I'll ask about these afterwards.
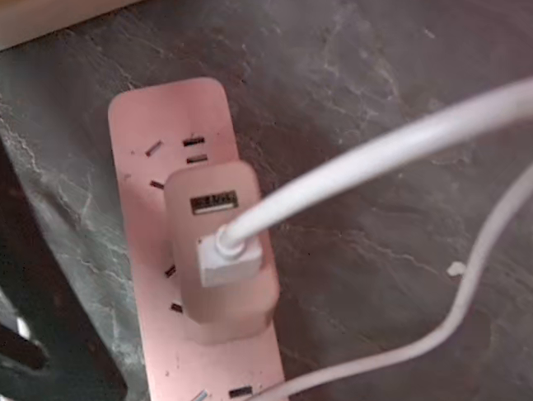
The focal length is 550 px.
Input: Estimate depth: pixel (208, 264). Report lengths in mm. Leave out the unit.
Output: 120
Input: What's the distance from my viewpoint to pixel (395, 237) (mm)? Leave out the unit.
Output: 225
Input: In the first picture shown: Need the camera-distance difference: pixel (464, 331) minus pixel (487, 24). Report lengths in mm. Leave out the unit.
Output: -46
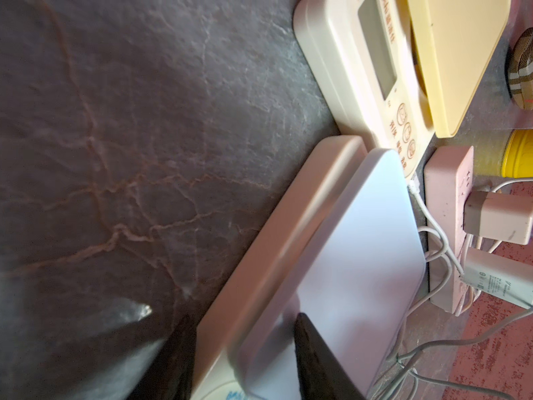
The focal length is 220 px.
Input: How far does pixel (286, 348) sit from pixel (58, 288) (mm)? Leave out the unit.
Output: 86
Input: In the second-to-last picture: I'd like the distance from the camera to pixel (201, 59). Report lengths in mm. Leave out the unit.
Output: 247
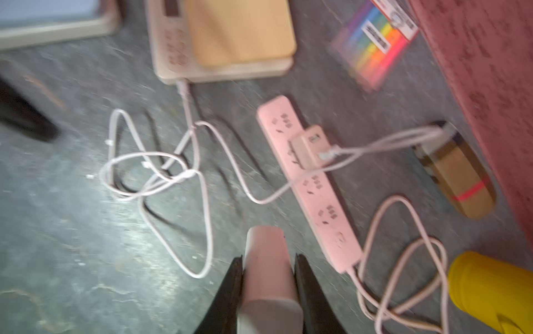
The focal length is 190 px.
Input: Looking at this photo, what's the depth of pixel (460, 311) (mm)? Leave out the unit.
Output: 313
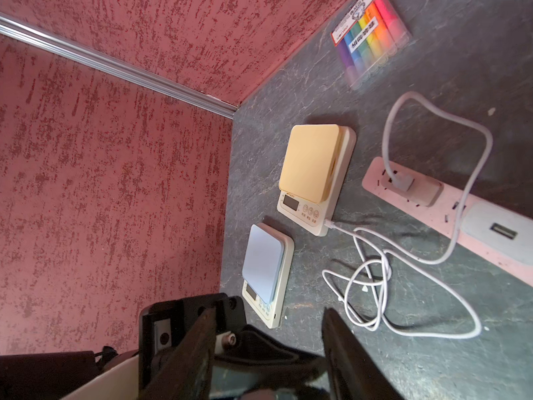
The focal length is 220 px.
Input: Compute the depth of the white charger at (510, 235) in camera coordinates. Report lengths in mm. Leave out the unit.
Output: 152
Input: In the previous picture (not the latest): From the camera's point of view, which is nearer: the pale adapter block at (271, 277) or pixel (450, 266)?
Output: pale adapter block at (271, 277)
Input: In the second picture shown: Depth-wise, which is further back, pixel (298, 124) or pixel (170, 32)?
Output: pixel (298, 124)
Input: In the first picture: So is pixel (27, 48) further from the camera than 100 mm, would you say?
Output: Yes.
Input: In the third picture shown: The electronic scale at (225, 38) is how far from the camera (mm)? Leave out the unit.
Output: 226
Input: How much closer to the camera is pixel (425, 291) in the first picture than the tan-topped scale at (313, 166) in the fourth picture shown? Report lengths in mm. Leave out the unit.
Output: 174
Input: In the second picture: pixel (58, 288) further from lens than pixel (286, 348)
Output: No.
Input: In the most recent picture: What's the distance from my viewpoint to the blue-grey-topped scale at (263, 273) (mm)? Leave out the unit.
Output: 476
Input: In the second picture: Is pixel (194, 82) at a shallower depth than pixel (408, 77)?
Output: Yes.
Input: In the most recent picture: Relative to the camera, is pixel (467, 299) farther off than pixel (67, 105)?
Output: No.
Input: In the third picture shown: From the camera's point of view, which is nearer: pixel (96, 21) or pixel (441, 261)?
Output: pixel (96, 21)
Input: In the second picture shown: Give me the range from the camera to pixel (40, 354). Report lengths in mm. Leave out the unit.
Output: 66
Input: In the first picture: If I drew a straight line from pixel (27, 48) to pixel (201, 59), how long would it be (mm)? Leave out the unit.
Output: 75
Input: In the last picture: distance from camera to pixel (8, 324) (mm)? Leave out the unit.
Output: 497
